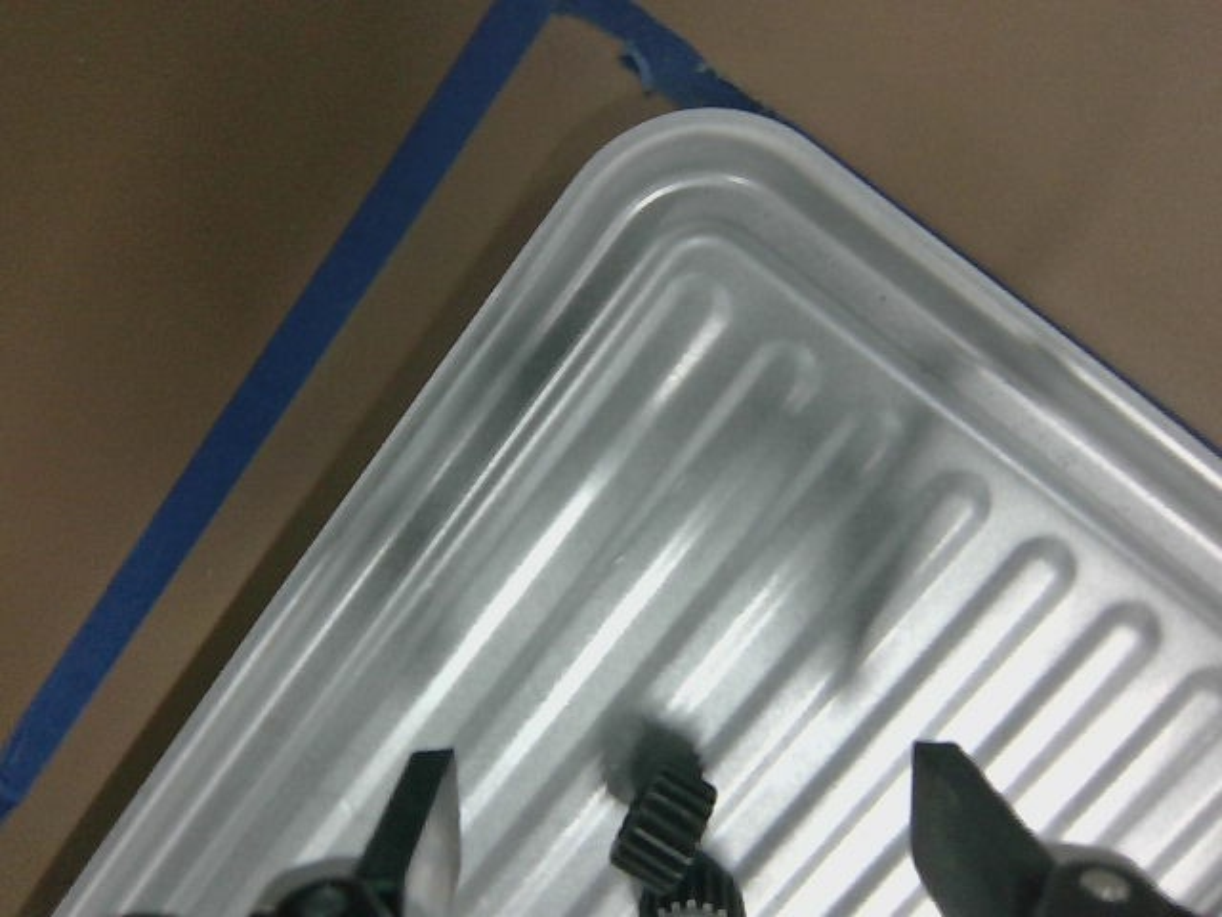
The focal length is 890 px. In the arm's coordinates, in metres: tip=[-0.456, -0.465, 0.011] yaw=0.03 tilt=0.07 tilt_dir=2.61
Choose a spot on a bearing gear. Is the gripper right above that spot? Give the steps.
Bearing gear: at (663, 826)
Going straight down, the gripper lands at: (679, 758)
Error right in the image ≈ -0.003 m
Error up in the image ≈ -0.009 m
Image right, in the arm's axes = (cos(yaw), sin(yaw)) = (cos(0.03), sin(0.03)) = (1.000, 0.030)
Image up, in the arm's axes = (-sin(yaw), cos(yaw)) = (-0.030, 1.000)
Move = error right × image right + error up × image up = -0.003 × (1.000, 0.030) + (-0.009) × (-0.030, 1.000) = (-0.003, -0.009) m
New position = tip + move = (-0.456, -0.465) + (-0.003, -0.009) = (-0.459, -0.474) m
Distance to move = √((-0.003)² + (-0.009)²) = 0.009 m
Lined up (within 0.02 m)? 0.009 < 0.02, so yes
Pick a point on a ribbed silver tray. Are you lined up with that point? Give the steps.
Ribbed silver tray: at (728, 381)
Going straight down, the gripper lands at: (679, 758)
Error right in the image ≈ 0.010 m
Error up in the image ≈ 0.072 m
Image right, in the arm's axes = (cos(yaw), sin(yaw)) = (cos(0.03), sin(0.03)) = (1.000, 0.030)
Image up, in the arm's axes = (-sin(yaw), cos(yaw)) = (-0.030, 1.000)
Move = error right × image right + error up × image up = 0.010 × (1.000, 0.030) + 0.072 × (-0.030, 1.000) = (0.008, 0.072) m
New position = tip + move = (-0.456, -0.465) + (0.008, 0.072) = (-0.448, -0.393) m
Distance to move = √(0.008² + 0.072²) = 0.072 m
Lined up (within 0.02 m)? 0.072 ≥ 0.02, so no
